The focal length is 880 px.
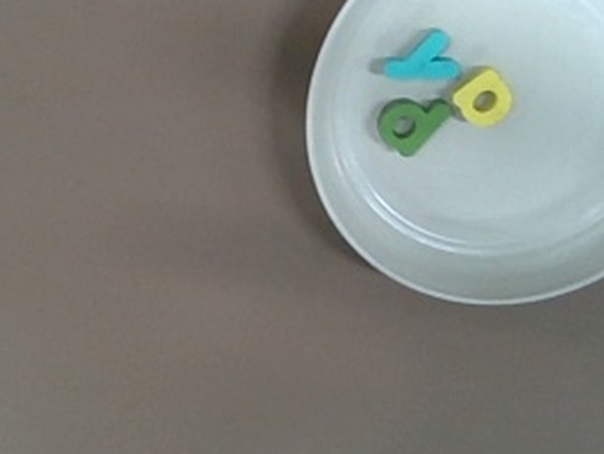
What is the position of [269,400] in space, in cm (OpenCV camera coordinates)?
(-1.9, 9.5, 49.3)

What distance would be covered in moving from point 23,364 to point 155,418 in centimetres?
7.9

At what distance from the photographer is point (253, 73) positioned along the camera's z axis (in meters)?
0.411

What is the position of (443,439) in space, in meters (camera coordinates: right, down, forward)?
(0.080, 0.120, 0.514)

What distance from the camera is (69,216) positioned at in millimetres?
435

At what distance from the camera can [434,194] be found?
443mm

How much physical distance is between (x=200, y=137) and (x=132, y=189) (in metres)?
0.044

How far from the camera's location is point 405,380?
0.495 metres

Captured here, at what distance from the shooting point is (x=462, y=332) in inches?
19.05

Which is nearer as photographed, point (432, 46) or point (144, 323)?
point (432, 46)

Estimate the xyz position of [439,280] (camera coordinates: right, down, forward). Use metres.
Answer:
(0.068, 0.026, 0.448)

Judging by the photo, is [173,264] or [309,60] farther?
[173,264]

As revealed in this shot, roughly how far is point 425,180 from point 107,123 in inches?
6.22

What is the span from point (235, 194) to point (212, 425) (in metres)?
0.142

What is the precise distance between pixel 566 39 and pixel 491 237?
0.345 feet

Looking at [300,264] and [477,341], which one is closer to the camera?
[300,264]

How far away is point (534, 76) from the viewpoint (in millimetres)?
421

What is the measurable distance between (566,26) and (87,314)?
10.96 inches

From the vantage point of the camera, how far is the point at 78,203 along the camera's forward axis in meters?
0.433

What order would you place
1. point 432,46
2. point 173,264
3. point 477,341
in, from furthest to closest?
point 477,341 > point 173,264 > point 432,46

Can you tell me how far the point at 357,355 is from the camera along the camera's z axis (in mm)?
485

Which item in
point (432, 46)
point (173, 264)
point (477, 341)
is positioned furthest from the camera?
point (477, 341)

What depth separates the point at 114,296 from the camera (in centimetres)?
45.7
